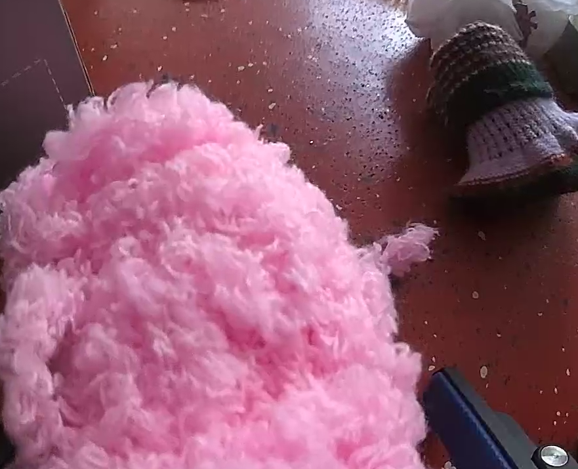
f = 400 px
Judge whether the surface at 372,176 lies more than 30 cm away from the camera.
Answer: no
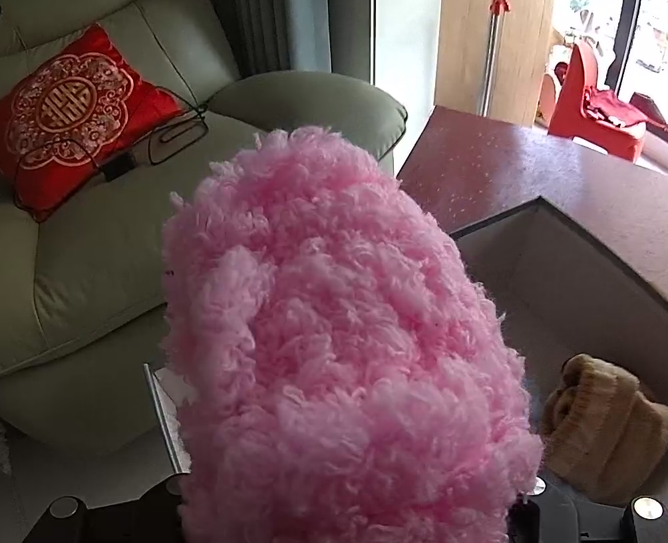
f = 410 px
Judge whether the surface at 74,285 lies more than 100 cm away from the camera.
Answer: no
